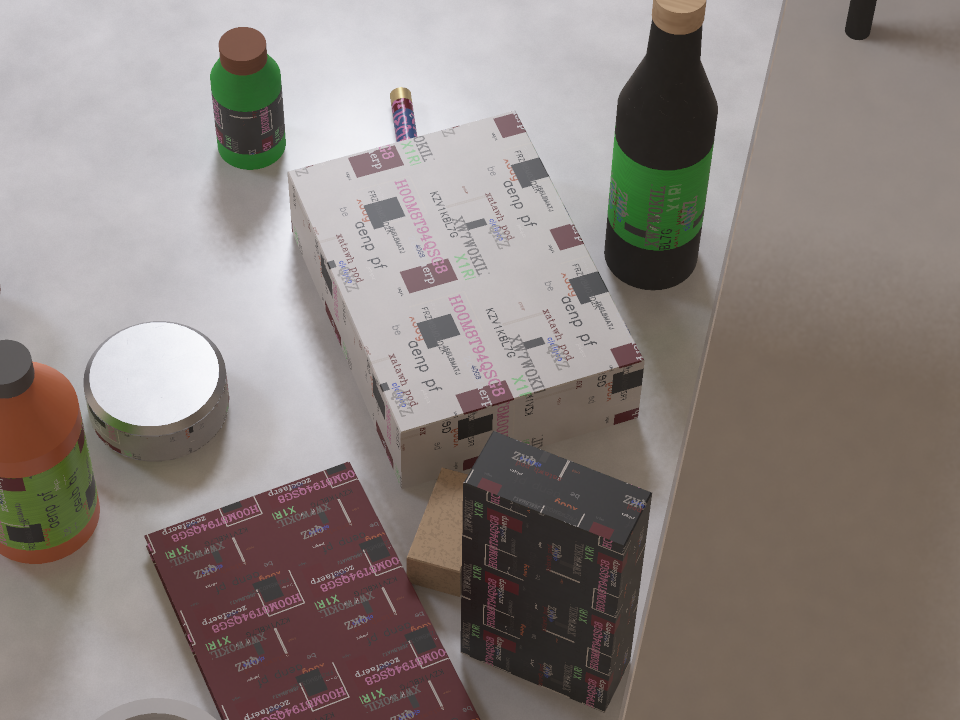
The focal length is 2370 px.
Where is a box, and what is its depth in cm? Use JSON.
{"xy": [463, 296], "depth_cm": 142.3}
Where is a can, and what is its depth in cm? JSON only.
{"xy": [156, 391], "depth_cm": 140.8}
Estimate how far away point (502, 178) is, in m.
1.479
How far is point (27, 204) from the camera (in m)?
1.538
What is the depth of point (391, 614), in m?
1.346
